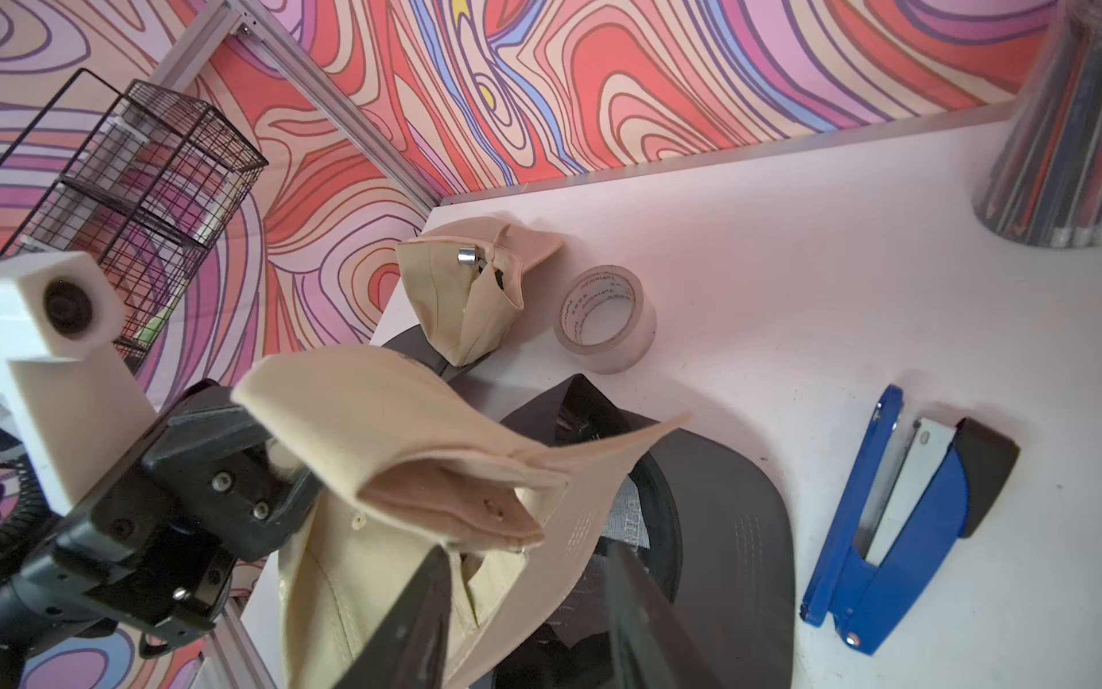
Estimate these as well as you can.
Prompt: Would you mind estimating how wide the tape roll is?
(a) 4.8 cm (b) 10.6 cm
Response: (b)

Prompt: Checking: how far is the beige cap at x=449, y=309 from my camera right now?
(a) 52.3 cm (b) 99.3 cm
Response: (a)

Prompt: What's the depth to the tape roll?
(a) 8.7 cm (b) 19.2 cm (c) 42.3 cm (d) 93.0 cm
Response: (c)

